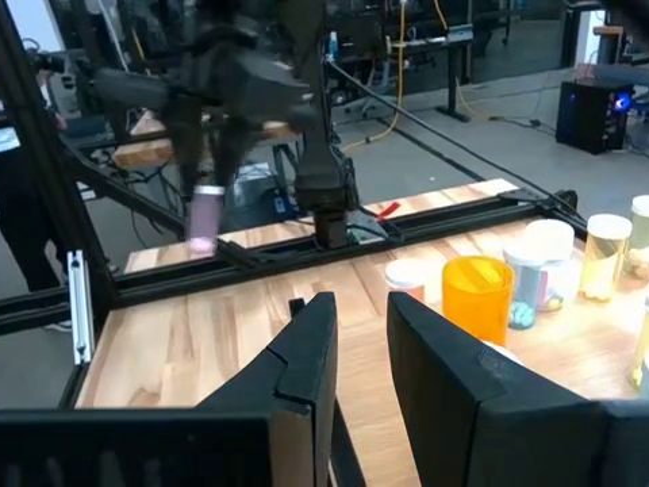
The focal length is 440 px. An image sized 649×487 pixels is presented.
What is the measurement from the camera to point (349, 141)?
4243mm

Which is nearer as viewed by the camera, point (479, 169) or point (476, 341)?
point (476, 341)

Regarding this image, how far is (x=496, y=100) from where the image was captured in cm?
484.8

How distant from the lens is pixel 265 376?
0.211ft

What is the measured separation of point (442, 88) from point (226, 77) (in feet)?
16.78

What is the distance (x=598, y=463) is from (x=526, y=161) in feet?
12.18

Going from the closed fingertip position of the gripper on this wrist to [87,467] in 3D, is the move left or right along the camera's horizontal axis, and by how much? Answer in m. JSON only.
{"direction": "left", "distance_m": 0.031}

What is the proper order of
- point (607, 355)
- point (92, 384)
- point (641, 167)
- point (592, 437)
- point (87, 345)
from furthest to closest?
point (641, 167), point (87, 345), point (92, 384), point (607, 355), point (592, 437)

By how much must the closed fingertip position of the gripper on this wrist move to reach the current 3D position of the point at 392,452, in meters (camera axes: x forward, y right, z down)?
(0.131, 0.026, 0.096)

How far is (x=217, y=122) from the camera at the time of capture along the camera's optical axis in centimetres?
36.6

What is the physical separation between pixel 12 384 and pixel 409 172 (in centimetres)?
274.7

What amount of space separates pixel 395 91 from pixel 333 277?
14.887ft

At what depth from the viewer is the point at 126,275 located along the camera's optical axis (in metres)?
0.71

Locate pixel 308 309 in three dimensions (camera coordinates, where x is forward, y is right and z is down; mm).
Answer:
(94, -3, 14)

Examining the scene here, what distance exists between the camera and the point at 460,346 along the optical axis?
0.249 feet

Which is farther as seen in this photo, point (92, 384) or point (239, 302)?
point (239, 302)

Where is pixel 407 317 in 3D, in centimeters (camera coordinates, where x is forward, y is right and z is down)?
(9.0, 1.7, 1.5)

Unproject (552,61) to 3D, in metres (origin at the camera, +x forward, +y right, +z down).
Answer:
(5.090, 2.681, -2.139)

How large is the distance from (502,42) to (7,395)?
5.48 metres

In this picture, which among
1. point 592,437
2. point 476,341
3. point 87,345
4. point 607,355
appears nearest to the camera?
point 592,437

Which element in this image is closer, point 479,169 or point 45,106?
point 45,106

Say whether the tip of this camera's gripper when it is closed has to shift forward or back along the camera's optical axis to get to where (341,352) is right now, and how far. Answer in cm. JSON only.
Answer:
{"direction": "forward", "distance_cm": 20.4}

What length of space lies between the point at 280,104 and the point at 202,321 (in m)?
0.38

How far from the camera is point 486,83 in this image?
5129 millimetres

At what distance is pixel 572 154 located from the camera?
334.6 cm

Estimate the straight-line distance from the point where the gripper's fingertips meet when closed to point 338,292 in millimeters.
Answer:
528

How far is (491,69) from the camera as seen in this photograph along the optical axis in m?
5.10
